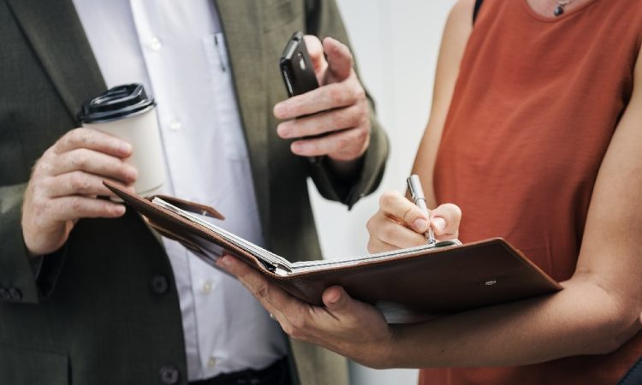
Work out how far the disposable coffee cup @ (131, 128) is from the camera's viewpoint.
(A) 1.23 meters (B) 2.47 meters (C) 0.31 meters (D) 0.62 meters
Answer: A
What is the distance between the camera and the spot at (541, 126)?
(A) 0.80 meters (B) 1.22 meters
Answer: B
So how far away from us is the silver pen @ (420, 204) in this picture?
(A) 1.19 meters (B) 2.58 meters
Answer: A
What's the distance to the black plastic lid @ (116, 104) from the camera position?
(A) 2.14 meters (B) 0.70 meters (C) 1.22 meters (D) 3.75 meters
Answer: C
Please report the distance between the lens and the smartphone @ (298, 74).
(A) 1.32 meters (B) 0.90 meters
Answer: A
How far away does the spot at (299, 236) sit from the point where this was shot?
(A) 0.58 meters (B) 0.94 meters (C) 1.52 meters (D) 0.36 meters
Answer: C
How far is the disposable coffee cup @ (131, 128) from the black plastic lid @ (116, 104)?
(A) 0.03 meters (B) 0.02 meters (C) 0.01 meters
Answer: A
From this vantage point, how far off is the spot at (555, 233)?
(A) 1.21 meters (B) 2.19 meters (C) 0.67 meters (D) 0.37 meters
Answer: A
